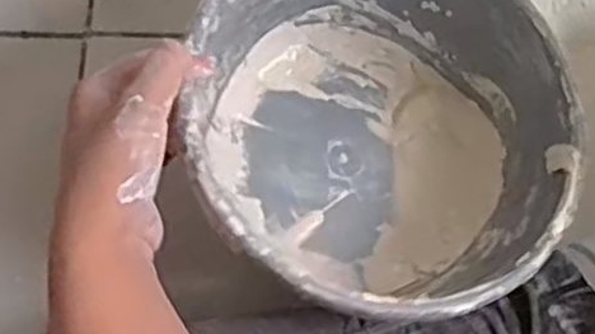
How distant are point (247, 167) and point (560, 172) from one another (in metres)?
0.201

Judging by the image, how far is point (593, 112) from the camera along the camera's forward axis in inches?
22.94

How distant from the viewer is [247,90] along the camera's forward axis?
1.840ft

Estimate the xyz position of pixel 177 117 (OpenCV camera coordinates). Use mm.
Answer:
(-61, -26, 430)

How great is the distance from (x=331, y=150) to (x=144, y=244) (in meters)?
0.185

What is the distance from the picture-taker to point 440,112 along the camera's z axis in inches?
22.58

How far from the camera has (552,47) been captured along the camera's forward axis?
504mm

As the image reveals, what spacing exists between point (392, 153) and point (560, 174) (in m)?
0.127

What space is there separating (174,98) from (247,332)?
0.479ft

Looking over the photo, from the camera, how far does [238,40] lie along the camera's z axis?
53.5cm

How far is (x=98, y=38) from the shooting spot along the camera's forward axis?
0.627 meters

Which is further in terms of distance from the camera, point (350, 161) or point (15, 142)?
point (15, 142)

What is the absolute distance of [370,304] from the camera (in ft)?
1.382

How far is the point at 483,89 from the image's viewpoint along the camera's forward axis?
1.839 ft

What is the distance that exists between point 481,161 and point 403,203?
0.060 meters

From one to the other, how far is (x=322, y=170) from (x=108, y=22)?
0.207 meters

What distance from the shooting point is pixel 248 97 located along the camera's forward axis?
56.1cm

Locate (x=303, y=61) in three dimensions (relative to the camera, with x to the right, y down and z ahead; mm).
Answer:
(4, -74, 578)

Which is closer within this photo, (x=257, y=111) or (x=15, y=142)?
(x=257, y=111)

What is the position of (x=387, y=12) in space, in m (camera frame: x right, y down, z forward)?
(0.062, -0.108, 0.568)
